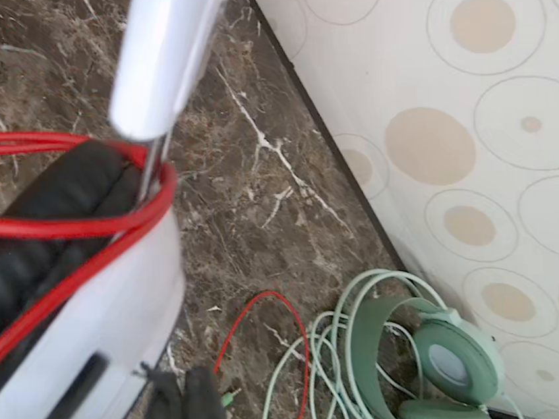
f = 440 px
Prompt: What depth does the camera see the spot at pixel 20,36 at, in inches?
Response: That's 14.0 in.

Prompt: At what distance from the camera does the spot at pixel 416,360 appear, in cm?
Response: Close to 68.6 cm.

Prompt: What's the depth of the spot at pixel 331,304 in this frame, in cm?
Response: The camera is 59.4 cm from the spot at pixel 331,304.

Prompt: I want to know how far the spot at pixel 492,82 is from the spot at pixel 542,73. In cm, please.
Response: They're about 4.3 cm apart.

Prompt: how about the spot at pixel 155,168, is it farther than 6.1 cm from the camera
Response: Yep.

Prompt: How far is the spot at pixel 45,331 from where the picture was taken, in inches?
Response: The depth is 3.8 in.

